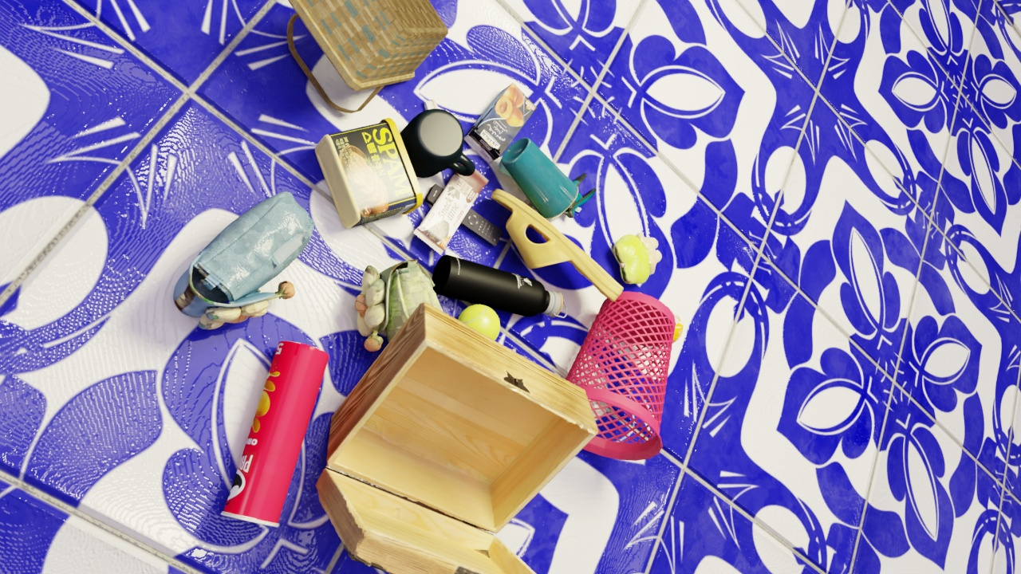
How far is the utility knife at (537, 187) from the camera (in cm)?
124.9
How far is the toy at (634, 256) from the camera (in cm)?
131.7
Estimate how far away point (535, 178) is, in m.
1.147
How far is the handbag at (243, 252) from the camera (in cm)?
92.0
